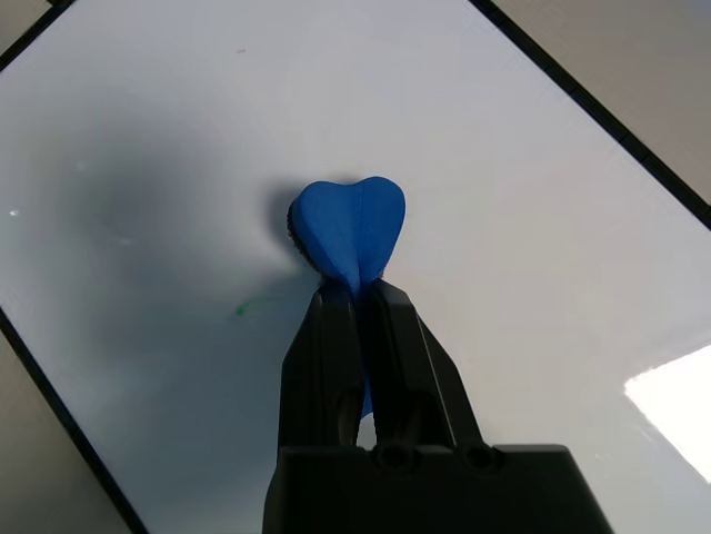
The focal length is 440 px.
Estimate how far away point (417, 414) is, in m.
0.089
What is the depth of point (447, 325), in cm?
17.7
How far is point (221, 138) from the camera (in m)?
0.191
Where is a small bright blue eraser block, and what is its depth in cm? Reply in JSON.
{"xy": [348, 230], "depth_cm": 13.7}
